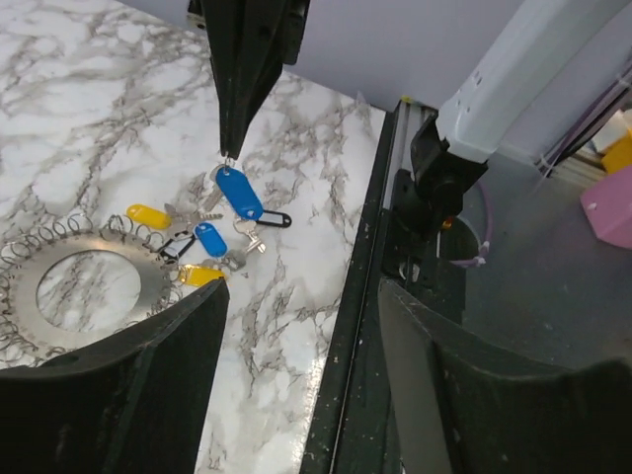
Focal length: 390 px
Q1. Distance of point <191, 339> from the lens in inches?
A1. 4.3 inches

Q2. Distance of point <501, 22> from the lens in inches?
A2. 23.4 inches

Q3. Distance of point <344, 224> from the lens in inches?
A3. 19.8 inches

Q4. Distance of point <75, 272> from the lens in inches?
A4. 14.4 inches

Q5. Distance of point <400, 53> from the lens in inches?
A5. 26.1 inches

Q6. Distance of point <563, 313> from the lens in inches?
A6. 20.4 inches

Q7. depth of point <144, 57>
Use inches.
A7. 23.0 inches

